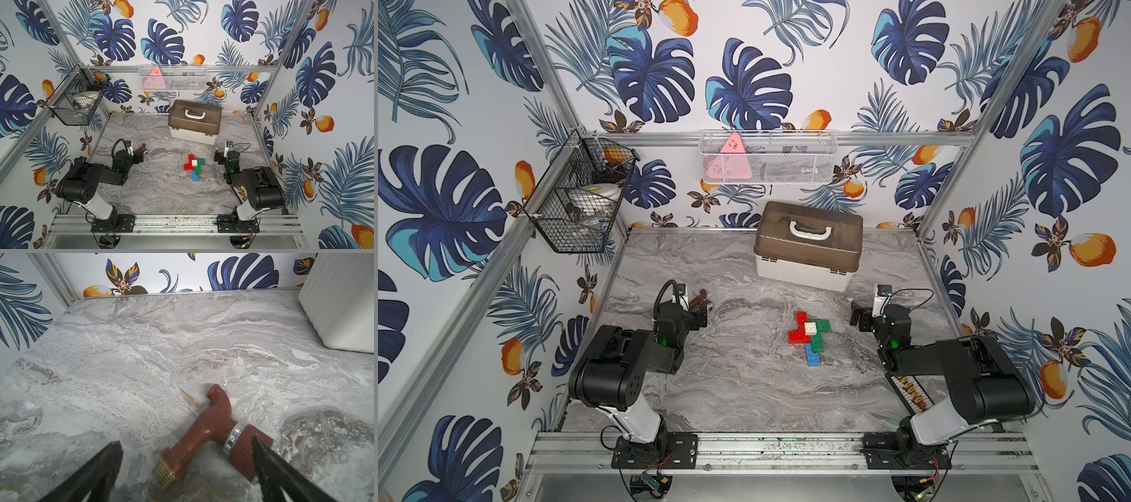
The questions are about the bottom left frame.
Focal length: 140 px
> What side-to-side motion aligns the claw with the brown plastic tap at (210, 425)?
Right: 0.9 inches.
> What distance along the pointing axis separates the jaws from the brown plastic tap at (210, 425)?
About 1.4 inches.
